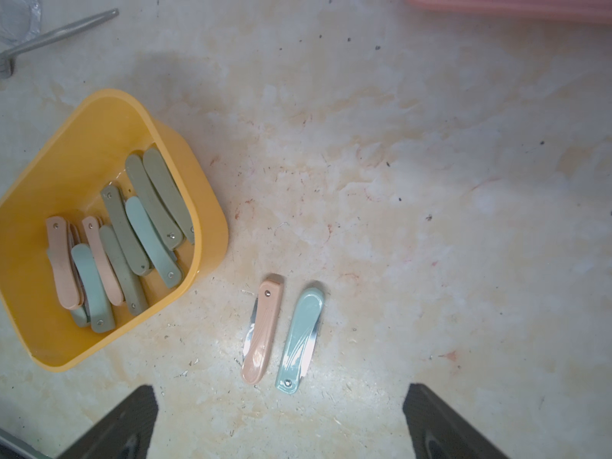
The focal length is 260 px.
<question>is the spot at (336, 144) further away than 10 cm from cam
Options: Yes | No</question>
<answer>Yes</answer>
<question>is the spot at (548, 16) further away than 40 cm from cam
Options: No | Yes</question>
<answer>No</answer>
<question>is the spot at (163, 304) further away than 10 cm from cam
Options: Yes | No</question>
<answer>Yes</answer>
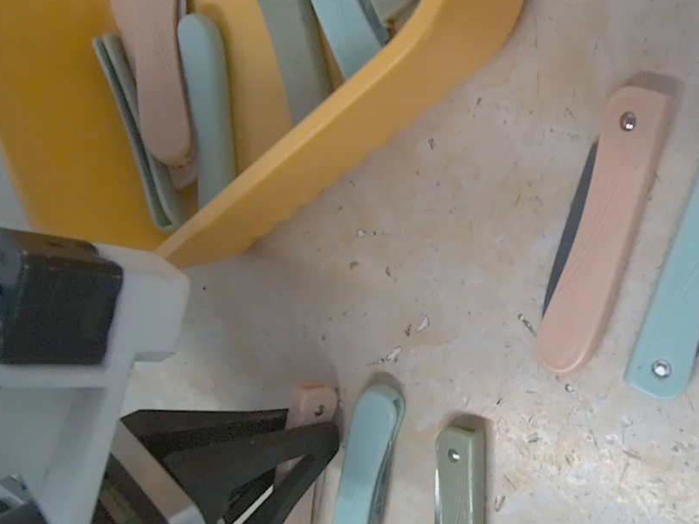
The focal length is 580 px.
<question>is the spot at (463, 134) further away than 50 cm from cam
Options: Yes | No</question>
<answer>No</answer>
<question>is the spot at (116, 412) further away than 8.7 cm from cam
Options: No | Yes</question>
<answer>Yes</answer>
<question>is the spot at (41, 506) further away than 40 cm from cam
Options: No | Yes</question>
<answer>No</answer>
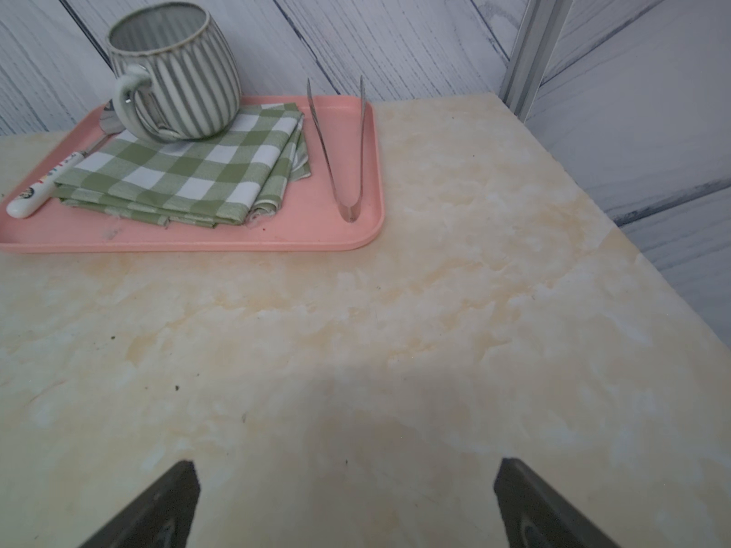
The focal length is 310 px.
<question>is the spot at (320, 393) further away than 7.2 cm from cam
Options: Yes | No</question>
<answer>Yes</answer>
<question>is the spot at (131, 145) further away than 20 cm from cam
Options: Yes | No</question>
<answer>Yes</answer>
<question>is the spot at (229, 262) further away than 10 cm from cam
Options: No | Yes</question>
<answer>Yes</answer>
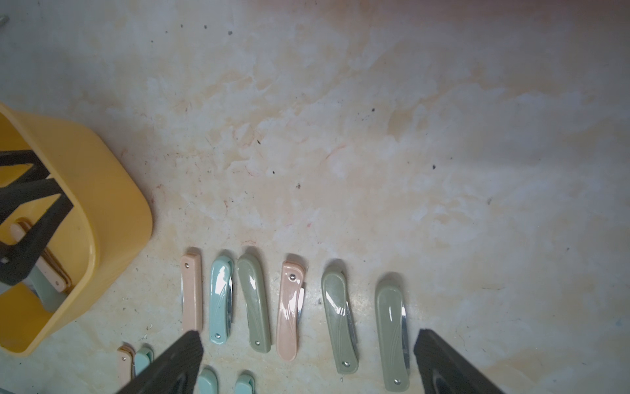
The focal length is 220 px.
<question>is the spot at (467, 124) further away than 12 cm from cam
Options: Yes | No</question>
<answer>Yes</answer>
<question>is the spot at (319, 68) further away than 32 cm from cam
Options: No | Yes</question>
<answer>No</answer>
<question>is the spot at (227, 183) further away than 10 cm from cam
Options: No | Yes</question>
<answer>Yes</answer>
